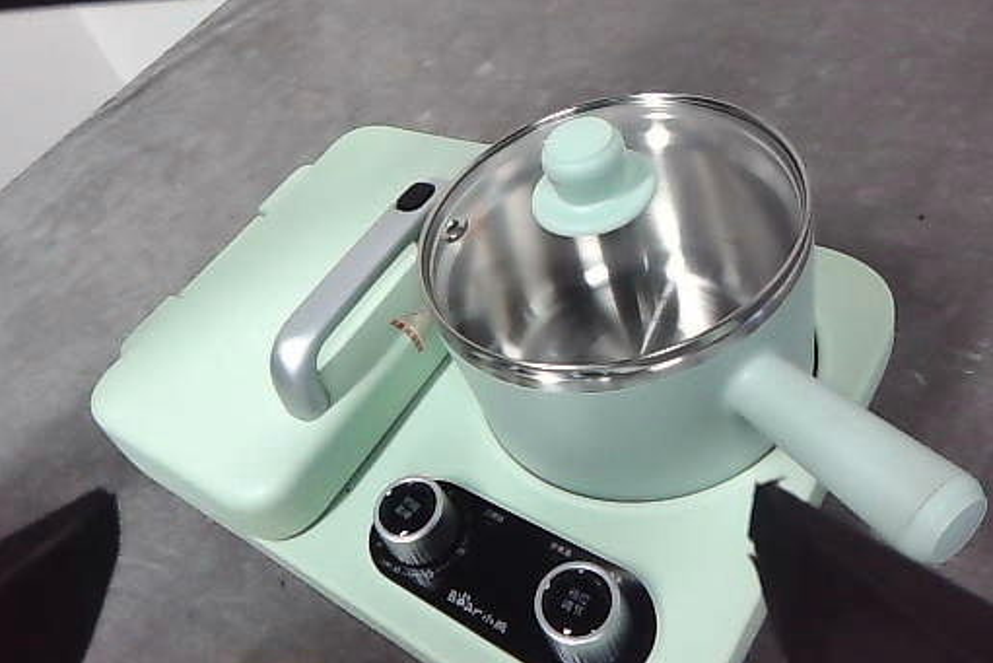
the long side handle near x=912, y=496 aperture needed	1.1 inches
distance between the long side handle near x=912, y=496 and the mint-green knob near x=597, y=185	5.7 inches
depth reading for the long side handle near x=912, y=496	10.3 inches
